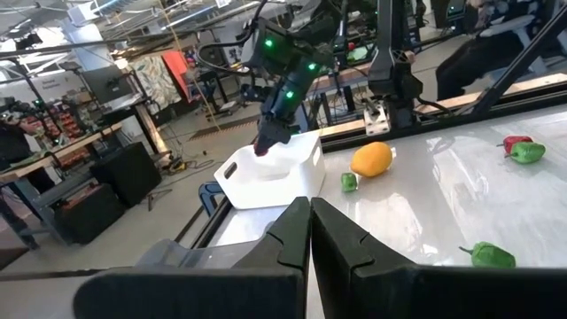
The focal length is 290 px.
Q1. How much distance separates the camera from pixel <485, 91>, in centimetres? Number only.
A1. 56.1

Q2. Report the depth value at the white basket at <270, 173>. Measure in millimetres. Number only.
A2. 642

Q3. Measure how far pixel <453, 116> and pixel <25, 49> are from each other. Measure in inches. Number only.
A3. 183.7

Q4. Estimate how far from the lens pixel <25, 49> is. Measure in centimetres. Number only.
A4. 342.5

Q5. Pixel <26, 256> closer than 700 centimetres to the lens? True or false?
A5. True

